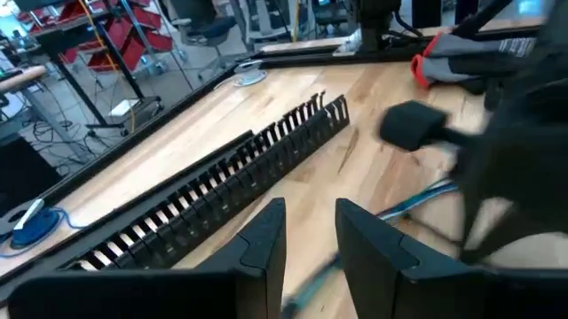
depth order the slotted bar @ (221, 185) vs the point at (249, 129) - farther:
point at (249, 129)
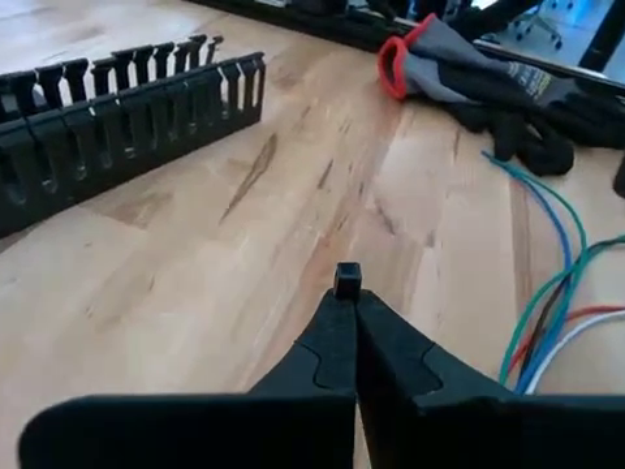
depth order the ziptie @ (348, 275) vs the point at (242, 33) - farther:
point at (242, 33)
